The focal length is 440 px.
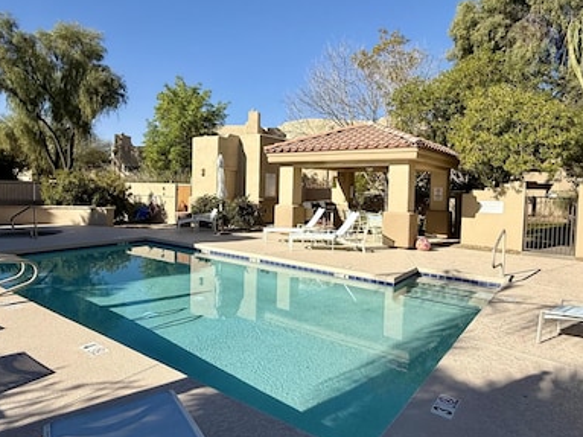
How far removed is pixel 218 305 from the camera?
28.9ft

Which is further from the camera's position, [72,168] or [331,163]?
[72,168]

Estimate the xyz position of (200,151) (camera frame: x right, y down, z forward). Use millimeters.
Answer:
(-4498, -3340, 21542)

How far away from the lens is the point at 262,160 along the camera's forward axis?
849 inches

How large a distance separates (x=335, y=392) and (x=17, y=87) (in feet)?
89.2

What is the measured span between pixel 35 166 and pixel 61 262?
18.7 metres

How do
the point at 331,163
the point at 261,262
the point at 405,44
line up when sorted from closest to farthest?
the point at 261,262
the point at 331,163
the point at 405,44

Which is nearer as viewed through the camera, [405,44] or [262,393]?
[262,393]

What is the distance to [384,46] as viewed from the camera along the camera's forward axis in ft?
81.0

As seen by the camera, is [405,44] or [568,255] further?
[405,44]

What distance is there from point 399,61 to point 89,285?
20.9 metres

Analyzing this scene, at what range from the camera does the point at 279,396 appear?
5.15m

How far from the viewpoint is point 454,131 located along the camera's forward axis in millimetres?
17911

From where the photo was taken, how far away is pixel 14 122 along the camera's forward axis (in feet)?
86.3

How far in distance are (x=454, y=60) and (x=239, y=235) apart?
14.5 m

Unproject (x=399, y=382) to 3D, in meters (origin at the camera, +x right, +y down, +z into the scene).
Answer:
(1.34, 2.03, 5.54)

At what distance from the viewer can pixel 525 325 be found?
21.1 ft

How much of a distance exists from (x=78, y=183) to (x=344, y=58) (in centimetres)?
1622

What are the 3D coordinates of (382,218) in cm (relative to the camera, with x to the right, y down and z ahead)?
(308, -3, 1483)

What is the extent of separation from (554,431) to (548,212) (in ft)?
56.7

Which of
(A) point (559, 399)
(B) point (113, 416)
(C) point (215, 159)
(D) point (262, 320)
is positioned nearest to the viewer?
(B) point (113, 416)

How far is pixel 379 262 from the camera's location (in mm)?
11633

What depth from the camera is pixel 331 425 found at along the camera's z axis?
458 centimetres
